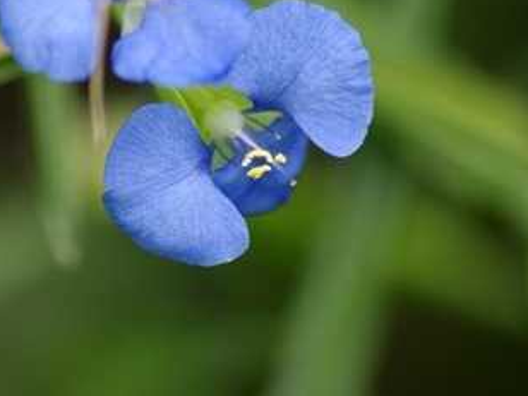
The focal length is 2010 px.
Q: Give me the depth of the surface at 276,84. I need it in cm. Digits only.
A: 14.7
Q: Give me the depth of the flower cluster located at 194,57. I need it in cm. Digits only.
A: 14.0
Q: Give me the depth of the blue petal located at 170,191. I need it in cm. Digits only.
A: 14.4
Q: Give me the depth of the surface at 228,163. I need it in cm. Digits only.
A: 15.3
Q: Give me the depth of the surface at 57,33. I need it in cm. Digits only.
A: 14.0
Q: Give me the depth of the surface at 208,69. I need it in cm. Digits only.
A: 13.9
